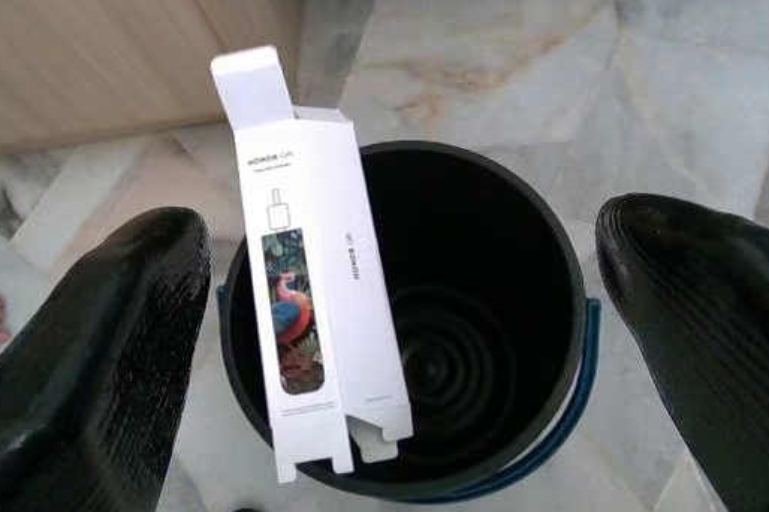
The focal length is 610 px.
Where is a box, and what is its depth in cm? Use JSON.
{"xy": [323, 312], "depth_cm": 48.6}
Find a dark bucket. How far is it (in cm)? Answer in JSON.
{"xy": [495, 325], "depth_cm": 72.3}
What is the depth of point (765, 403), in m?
0.066
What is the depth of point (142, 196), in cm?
94.8
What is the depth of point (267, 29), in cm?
85.7
